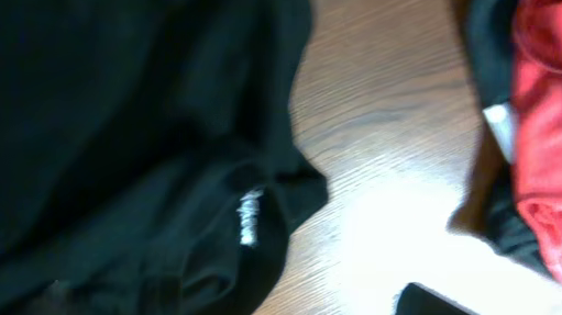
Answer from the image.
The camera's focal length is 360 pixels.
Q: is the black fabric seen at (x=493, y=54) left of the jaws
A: Nope
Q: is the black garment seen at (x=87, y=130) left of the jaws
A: Yep
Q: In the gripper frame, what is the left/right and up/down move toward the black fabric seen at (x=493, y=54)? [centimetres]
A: Right 17.5 centimeters, up 4.3 centimeters
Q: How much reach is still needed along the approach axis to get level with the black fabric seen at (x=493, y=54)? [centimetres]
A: 17.9 centimeters
